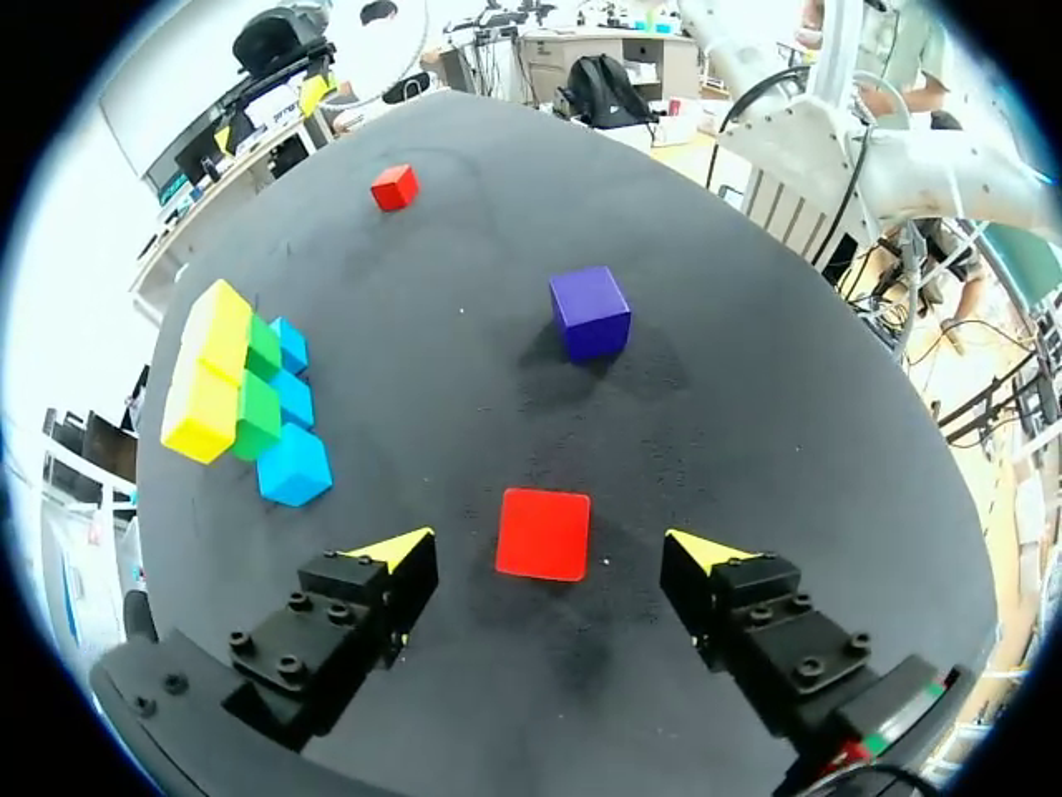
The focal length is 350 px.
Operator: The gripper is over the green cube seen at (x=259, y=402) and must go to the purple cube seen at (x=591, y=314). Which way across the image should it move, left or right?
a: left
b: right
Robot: b: right
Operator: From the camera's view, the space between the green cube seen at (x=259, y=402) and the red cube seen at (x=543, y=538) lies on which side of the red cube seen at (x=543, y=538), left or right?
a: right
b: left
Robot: b: left
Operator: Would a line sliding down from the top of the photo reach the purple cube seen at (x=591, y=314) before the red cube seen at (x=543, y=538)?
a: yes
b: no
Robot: a: yes
